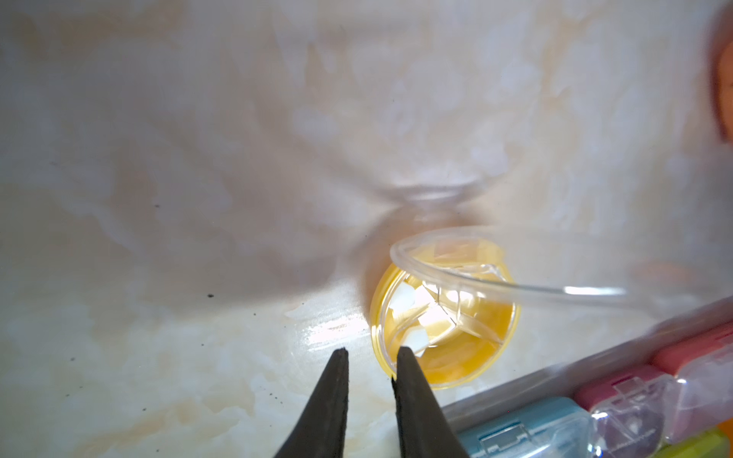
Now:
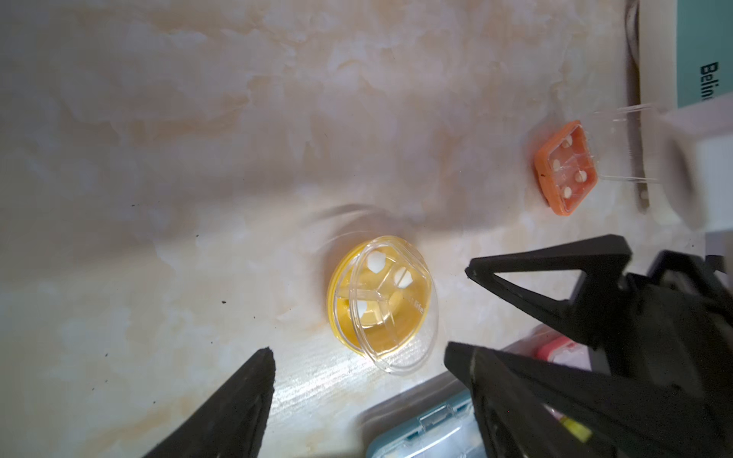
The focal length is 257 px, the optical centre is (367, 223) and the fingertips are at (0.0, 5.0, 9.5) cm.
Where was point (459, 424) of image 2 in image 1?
[537, 450]
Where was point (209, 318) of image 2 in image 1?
[194, 315]
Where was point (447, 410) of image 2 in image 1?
[520, 431]
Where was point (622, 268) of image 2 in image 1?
out of view
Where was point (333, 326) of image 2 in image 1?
[375, 341]
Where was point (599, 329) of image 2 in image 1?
out of view
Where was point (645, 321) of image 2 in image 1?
out of view
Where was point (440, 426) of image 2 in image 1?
[512, 450]
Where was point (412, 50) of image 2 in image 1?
out of view
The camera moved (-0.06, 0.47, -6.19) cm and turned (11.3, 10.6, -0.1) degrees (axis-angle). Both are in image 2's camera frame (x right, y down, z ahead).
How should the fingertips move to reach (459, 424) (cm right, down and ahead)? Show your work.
Same point in image 1: (537, 450)
Lens distortion: small
With the camera's turn undone = (537, 450) rotated by (-11.3, -10.6, 0.1) degrees = (503, 526)
Parallax in y = 526 - 424 = 102 px
Pixels from centre = 526 - 223 = 303 px
Depth = (focal length * move down - pixels from centre * move ahead) / parallax = (257 * 0.47 - 303 * (-6.19)) / 102 = (120.79 - (-1875.57)) / 102 = 1996.36 / 102 = 19.6 cm
Right of the camera: about 7.1 cm
Down from the camera: about 14.5 cm
Offset = (right, down, depth) - fingertips = (7.1, 14.5, 19.6) - (0.0, 5.0, 9.5) = (7.1, 9.5, 10.1) cm
Would closing now pinch that exact spot? no
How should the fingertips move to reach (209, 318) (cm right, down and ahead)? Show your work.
Same point in image 1: (194, 315)
Lens distortion: small
With the camera's turn undone = (194, 315) rotated by (-11.3, -10.6, 0.1) degrees = (87, 400)
Parallax in x = 87 - 209 = -122 px
Pixels from centre = 87 - 367 = -280 px
Depth = (focal length * move right - pixels from centre * move ahead) / parallax = (257 * (-0.06) - (-280) * (-6.19)) / (-122) = (-15.42 - 1733.2) / (-122) = -1748.62 / (-122) = 14.3 cm
Right of the camera: about -8.8 cm
Down from the camera: about 5.0 cm
Offset = (right, down, depth) - fingertips = (-8.8, 5.0, 14.3) - (0.0, 5.0, 9.5) = (-8.8, 0.0, 4.8) cm
Would closing now pinch that exact spot? no
